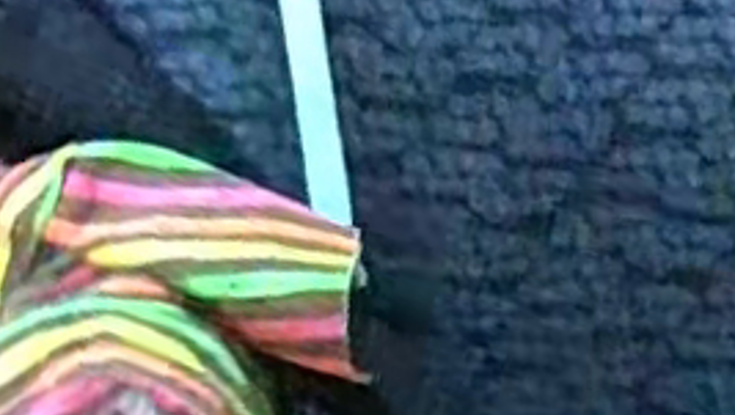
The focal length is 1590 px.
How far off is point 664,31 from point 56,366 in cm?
51.1

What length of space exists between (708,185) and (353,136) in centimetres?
25.2

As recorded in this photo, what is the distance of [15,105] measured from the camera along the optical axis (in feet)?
3.962

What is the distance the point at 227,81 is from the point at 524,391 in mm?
313

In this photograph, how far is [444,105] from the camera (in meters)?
1.109

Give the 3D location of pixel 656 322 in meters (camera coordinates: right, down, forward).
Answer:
(0.206, 0.082, 1.133)

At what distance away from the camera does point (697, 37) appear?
1061mm

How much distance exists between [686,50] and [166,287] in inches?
17.50

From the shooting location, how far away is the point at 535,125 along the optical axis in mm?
1104

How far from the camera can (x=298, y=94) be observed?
1144 millimetres

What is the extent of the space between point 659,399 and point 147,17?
0.459 metres

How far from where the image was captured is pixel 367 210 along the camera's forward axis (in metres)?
1.154

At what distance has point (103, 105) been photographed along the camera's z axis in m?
1.168

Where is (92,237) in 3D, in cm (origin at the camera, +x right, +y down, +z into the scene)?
(-14.0, 1.5, 81.2)

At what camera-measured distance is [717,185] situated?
1089mm

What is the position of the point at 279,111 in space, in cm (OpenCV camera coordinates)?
(-6.4, -7.0, 115.4)

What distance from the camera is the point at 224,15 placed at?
3.733ft

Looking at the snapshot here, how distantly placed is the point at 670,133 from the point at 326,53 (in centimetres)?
24.8
